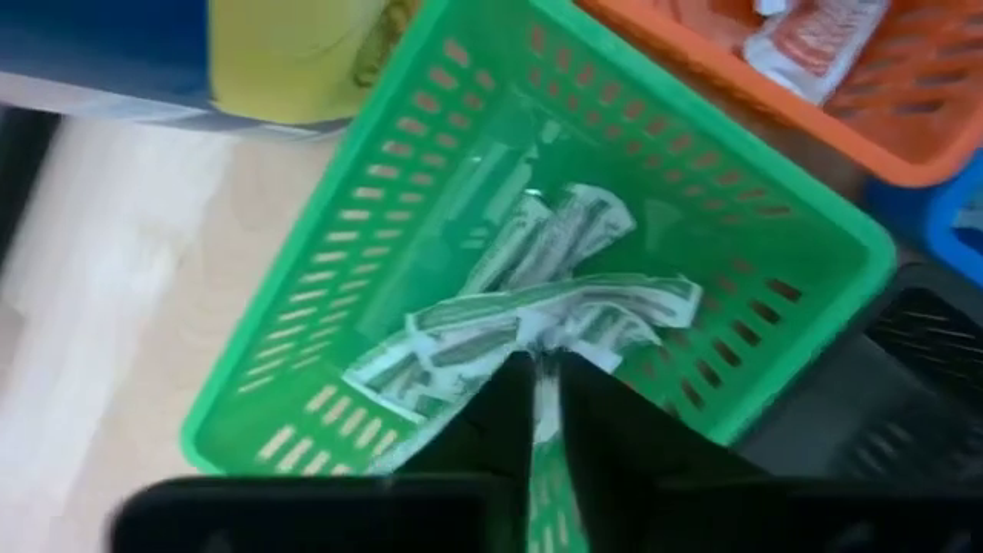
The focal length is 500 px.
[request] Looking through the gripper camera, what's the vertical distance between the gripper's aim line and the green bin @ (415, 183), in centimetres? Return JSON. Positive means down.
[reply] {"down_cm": -3.2}
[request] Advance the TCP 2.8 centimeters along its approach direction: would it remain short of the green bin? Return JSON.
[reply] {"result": true}
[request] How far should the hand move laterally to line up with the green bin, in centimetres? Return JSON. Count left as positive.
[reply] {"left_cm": 3.5}
